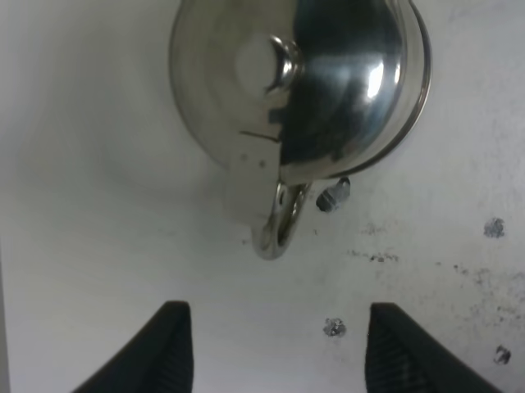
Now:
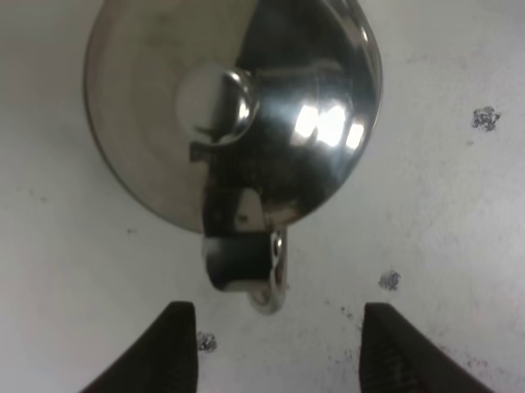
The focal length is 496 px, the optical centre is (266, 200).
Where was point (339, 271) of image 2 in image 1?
[441, 230]
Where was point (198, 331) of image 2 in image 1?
[326, 318]
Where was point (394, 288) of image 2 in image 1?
[502, 234]
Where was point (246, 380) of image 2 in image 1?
hidden
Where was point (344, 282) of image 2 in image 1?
[449, 240]
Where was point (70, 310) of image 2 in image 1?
[214, 323]
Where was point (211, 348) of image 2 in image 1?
[341, 332]
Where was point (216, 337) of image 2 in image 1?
[344, 321]
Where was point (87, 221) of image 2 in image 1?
[209, 242]
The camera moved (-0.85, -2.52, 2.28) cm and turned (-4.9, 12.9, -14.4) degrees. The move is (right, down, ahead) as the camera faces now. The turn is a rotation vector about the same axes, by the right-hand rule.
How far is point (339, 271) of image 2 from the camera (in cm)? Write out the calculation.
Same point in image 1: (441, 230)
Lens distortion: small
With the camera's turn undone = (441, 230) rotated by (4.9, -12.9, 14.4) degrees = (316, 214)
Shift in y = 214 - 271 = -57 px
Pixels from centre = 214 - 200 = 14 px
Depth = (focal length * move down - pixels from centre * move ahead) / shift = (496 * (-2.52) - 14 * 2.28) / (-57) = (-1249.92 - 31.92) / (-57) = -1281.84 / (-57) = 22.5 cm
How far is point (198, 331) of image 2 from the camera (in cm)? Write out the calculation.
Same point in image 1: (326, 318)
Lens distortion: small
With the camera's turn undone = (326, 318) rotated by (4.9, -12.9, 14.4) degrees = (189, 272)
Shift in y = 272 - 331 = -59 px
Pixels from centre = 272 - 200 = 72 px
Depth = (focal length * move down - pixels from centre * move ahead) / shift = (496 * (-2.52) - 72 * 2.28) / (-59) = (-1249.92 - 164.16) / (-59) = -1414.08 / (-59) = 24.0 cm
